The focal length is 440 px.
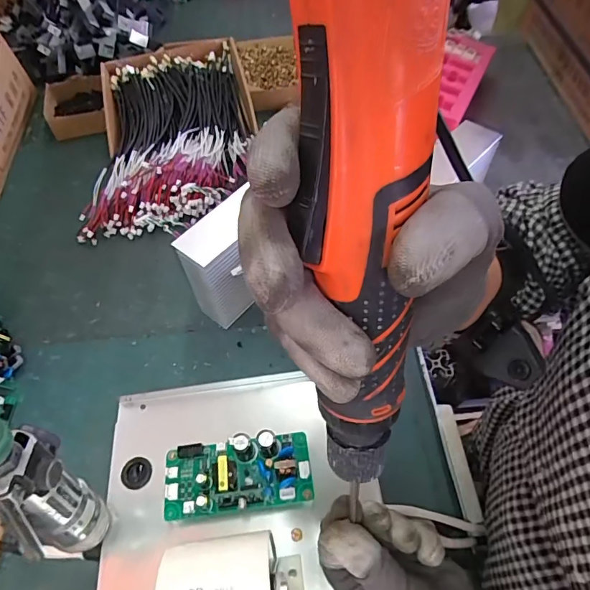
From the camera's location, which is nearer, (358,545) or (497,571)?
(358,545)

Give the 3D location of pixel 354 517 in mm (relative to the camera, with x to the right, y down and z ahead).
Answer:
(37, 137, 269)

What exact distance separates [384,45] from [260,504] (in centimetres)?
33.3

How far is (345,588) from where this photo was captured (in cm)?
27.7

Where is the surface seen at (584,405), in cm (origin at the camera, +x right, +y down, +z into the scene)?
(17.1, 6.5, 25.8)

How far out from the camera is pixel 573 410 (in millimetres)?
266

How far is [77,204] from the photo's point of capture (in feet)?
2.588

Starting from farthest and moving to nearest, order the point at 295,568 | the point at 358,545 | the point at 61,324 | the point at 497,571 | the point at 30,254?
1. the point at 30,254
2. the point at 61,324
3. the point at 497,571
4. the point at 295,568
5. the point at 358,545

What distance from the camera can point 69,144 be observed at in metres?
0.891

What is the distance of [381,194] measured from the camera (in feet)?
0.441

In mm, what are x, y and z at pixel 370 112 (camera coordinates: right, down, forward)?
(21, -51, 122)

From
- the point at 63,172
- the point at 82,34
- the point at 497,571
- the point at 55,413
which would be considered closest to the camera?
the point at 497,571

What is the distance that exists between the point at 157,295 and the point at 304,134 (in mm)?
590

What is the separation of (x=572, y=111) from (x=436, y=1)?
0.979m

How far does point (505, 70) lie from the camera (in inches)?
40.62

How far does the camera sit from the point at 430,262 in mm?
133

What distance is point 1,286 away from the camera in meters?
0.693

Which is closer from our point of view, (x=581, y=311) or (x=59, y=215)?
(x=581, y=311)

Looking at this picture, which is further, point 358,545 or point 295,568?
point 295,568

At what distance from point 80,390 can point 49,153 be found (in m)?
0.545

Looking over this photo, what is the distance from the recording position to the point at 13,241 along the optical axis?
2.461 feet

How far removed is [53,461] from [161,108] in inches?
28.89

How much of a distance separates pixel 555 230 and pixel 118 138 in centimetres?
75.2
